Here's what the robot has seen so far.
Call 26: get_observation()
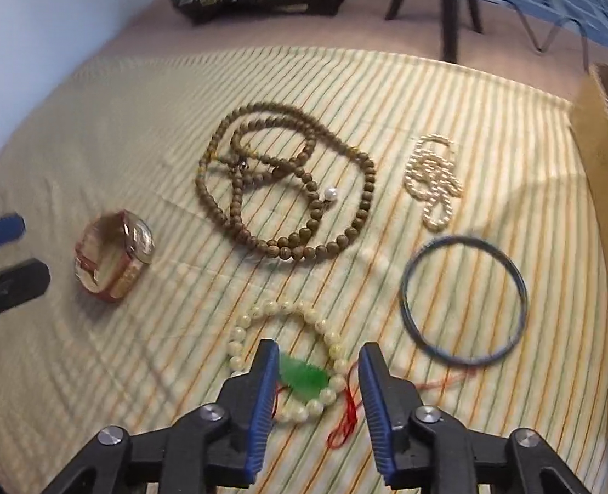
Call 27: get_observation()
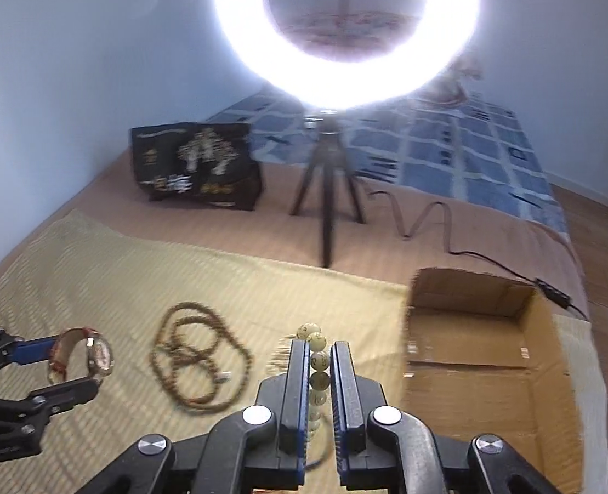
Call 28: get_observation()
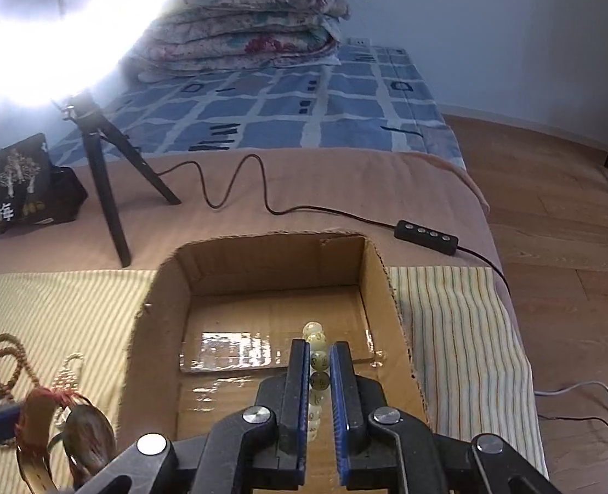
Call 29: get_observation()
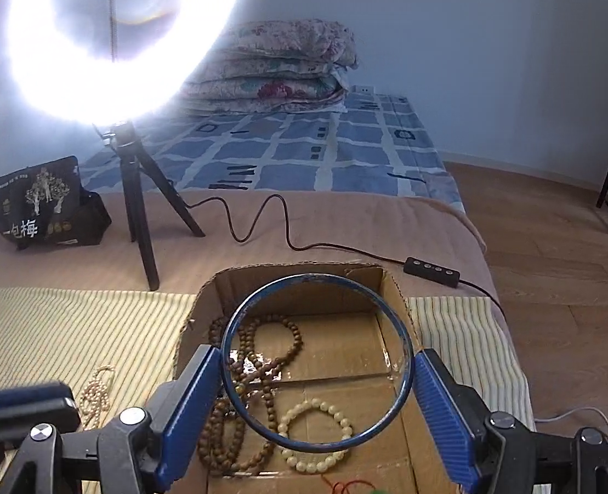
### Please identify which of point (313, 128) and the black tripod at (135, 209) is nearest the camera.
The black tripod at (135, 209).

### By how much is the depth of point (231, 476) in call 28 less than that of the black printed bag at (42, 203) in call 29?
36.2 cm.

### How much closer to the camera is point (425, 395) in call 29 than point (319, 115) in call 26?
13.8 cm.

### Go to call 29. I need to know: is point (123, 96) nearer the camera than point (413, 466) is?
No.

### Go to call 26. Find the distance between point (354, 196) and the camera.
19.4 cm.

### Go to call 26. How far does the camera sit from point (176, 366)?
16.0 cm.

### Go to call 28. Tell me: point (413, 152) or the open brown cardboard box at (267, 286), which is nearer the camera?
The open brown cardboard box at (267, 286).

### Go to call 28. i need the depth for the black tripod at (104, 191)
32.3 cm.

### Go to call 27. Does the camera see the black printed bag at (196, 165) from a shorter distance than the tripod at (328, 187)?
No.

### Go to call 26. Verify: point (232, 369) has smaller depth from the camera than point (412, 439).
No.

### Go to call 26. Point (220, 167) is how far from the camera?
22.2 cm.

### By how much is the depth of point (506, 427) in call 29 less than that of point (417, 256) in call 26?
10.5 cm.

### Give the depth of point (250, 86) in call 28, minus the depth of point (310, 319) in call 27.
44.2 cm.

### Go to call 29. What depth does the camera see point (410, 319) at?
24.9 cm.

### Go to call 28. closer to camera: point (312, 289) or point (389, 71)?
Point (312, 289).

